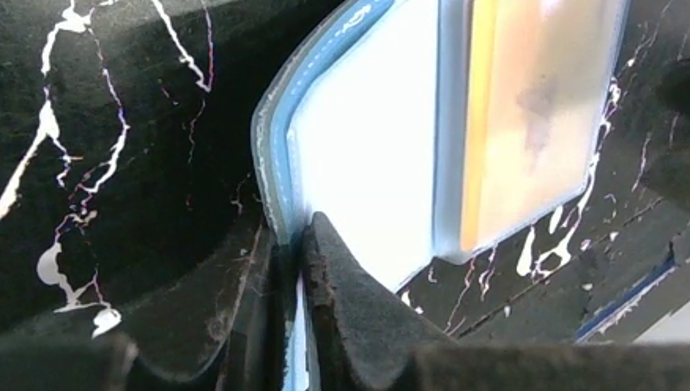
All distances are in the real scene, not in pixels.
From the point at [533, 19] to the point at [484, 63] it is 0.02m.
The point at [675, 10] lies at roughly 0.25m from the camera.
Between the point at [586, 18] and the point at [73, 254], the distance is 0.14m.
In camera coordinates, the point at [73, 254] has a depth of 0.14m.
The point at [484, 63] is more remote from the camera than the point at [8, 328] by 0.03m.
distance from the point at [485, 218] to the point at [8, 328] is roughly 0.13m
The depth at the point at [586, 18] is 0.19m.
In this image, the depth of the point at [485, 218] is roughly 0.21m.
